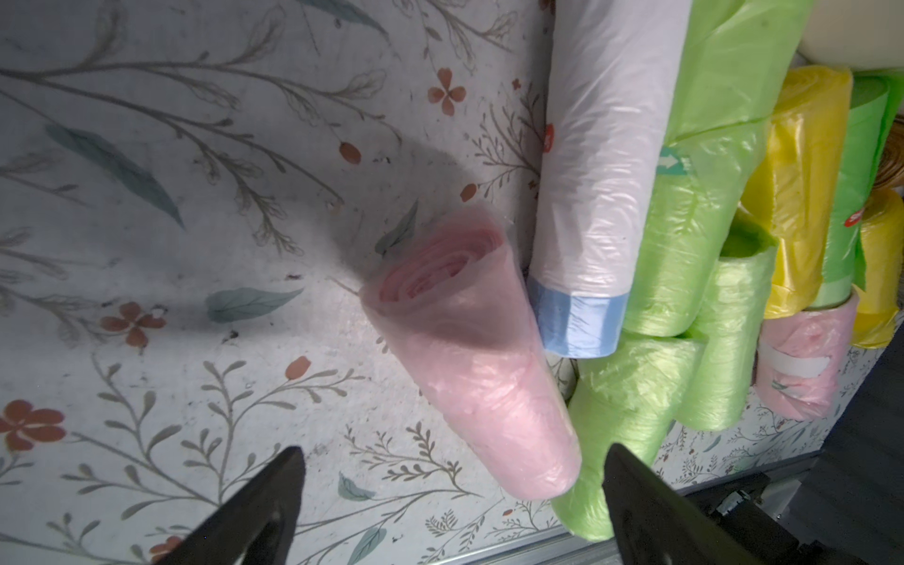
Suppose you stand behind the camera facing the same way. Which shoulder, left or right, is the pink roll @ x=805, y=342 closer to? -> right
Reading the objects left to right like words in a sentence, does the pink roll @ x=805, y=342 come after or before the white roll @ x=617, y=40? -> after
